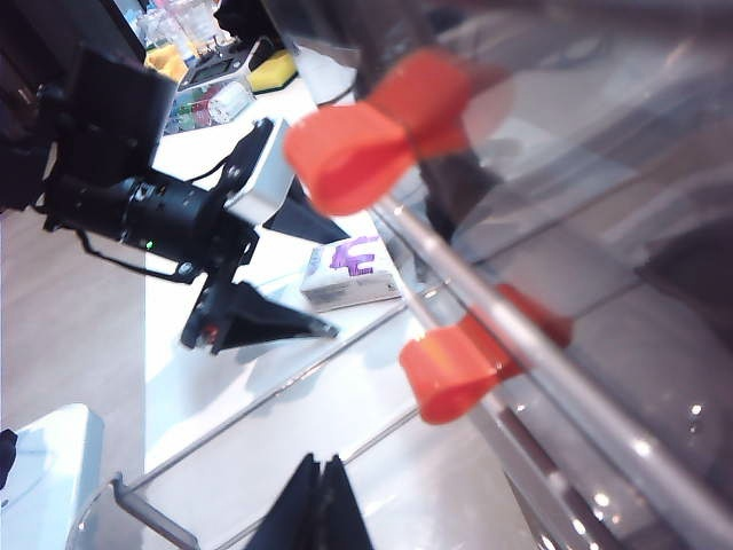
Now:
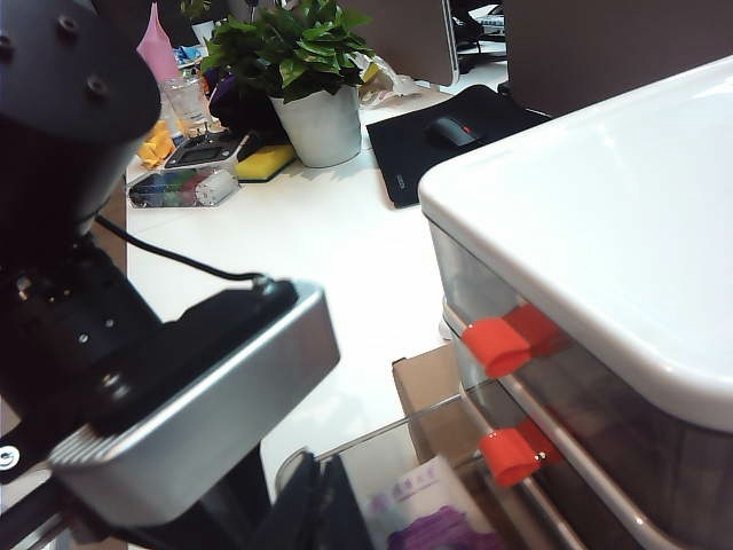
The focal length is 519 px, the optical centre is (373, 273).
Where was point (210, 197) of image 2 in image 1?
[224, 113]
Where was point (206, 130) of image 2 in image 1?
[216, 44]
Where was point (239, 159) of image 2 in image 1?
[252, 69]
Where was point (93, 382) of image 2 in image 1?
moved
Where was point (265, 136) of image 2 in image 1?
[276, 40]
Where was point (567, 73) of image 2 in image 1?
out of view
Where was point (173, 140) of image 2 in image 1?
[185, 62]
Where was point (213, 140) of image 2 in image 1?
[223, 53]
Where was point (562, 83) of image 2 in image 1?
out of view
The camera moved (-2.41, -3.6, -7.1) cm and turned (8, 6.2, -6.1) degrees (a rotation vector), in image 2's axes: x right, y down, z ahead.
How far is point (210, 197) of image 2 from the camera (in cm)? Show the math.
In image 1: (224, 113)
Lens distortion: small
Without the rotation = (224, 113) rotated by (-8, -6.2, 6.1) degrees = (182, 168)
Shift in y = 168 - 197 = -29 px
Pixels from centre = 168 - 273 = -105 px
Depth = (focal length × move down - pixels from centre × move ahead) / shift = (519 × (-3.6) - (-105) × (-7.1)) / (-29) = (-1868.4 - 745.5) / (-29) = -2613.9 / (-29) = 90.1 cm
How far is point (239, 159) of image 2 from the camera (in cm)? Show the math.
In image 1: (252, 69)
Lens distortion: small
Without the rotation = (252, 69) rotated by (-8, -6.2, 6.1) degrees = (217, 130)
Shift in y = 130 - 159 = -29 px
Pixels from centre = 130 - 273 = -143 px
Depth = (focal length × move down - pixels from centre × move ahead) / shift = (519 × (-3.6) - (-143) × (-7.1)) / (-29) = (-1868.4 - 1015.3) / (-29) = -2883.7 / (-29) = 99.4 cm
